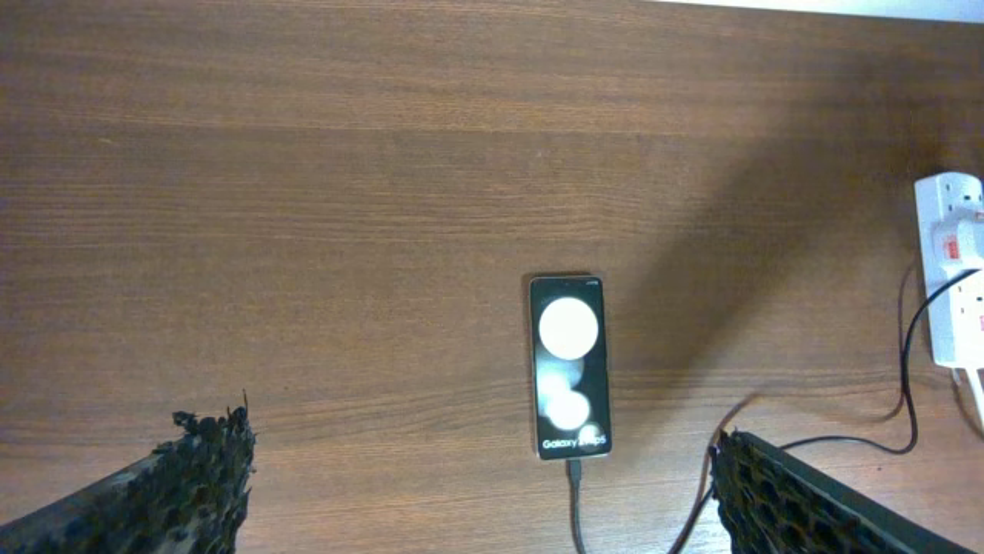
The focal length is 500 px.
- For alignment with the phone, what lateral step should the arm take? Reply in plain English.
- About 0.073 meters right.
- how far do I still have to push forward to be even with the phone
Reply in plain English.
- Close to 0.287 meters.
